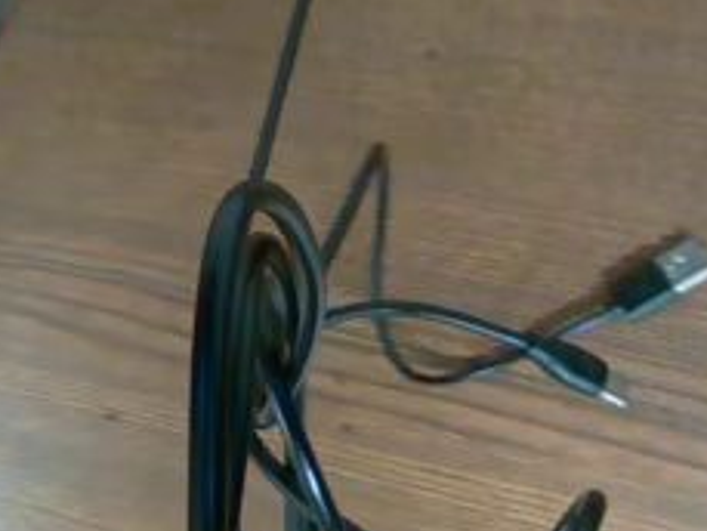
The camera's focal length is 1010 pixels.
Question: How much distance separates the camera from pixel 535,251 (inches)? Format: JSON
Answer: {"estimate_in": 13.2}

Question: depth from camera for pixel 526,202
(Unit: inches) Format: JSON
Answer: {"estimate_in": 13.2}

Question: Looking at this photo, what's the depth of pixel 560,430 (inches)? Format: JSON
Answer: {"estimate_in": 13.1}

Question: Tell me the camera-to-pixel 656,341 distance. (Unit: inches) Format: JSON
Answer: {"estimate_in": 12.9}

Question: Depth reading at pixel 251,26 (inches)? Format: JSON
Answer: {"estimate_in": 14.0}

